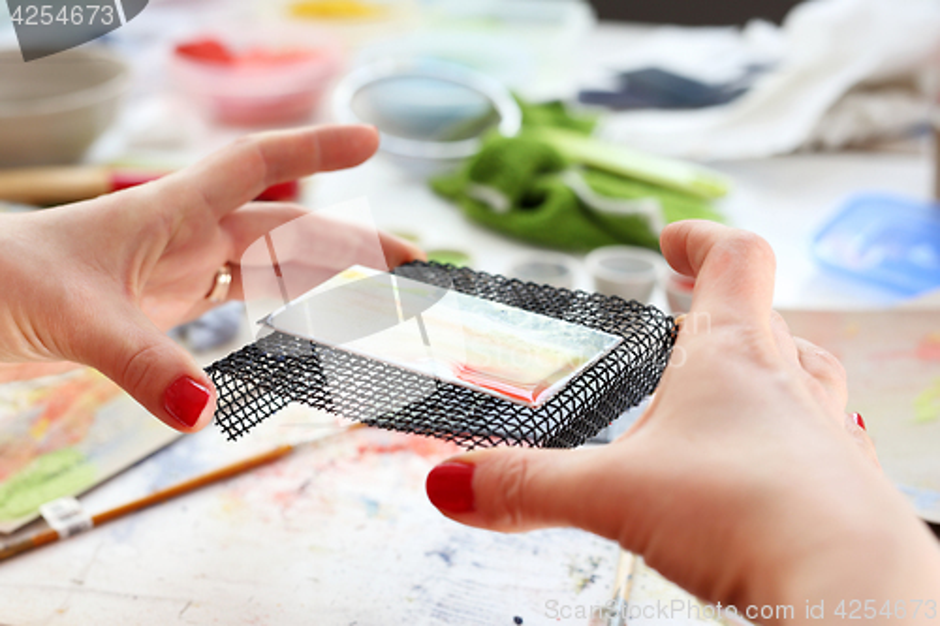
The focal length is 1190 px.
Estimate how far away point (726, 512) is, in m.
0.338
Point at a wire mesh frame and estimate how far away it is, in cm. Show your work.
Location: (444, 401)
Opposite edges: (219, 390), (666, 359)
Size in the image = √((666 − 219)² + (390 − 359)²) = 448 px
Actual size ≈ 15.9 cm
Depth = focal length × actual size ÷ size in the image = 1190 × 15.9 ÷ 448 = 42.2 cm
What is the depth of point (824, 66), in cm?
78.2
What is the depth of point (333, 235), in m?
0.511
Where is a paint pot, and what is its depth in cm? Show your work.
Location: (625, 271)
Opposite edges: (587, 266), (658, 275)
Size in the image = √((658 − 587)² + (275 − 266)²) = 72 px
Actual size ≈ 3.7 cm
Depth = focal length × actual size ÷ size in the image = 1190 × 3.7 ÷ 72 = 61.2 cm
